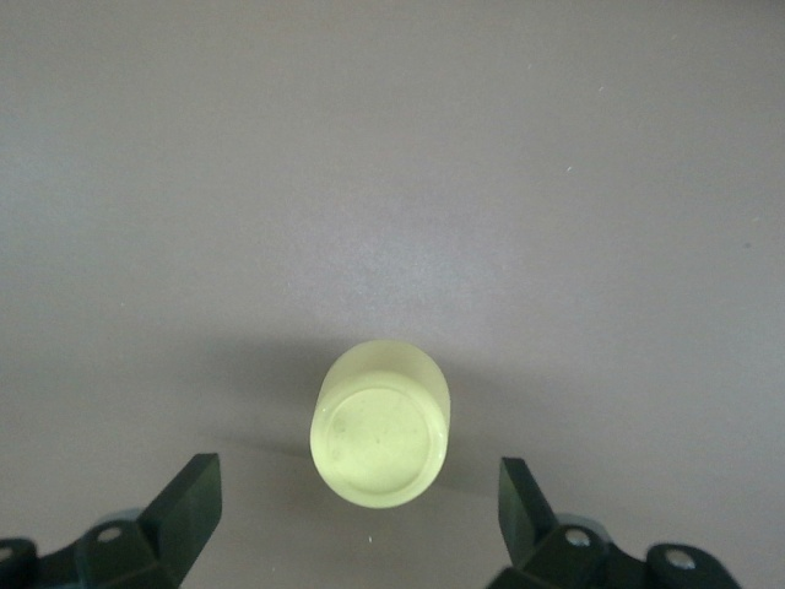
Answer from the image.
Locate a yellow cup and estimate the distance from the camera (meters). [382, 436], 0.192 metres
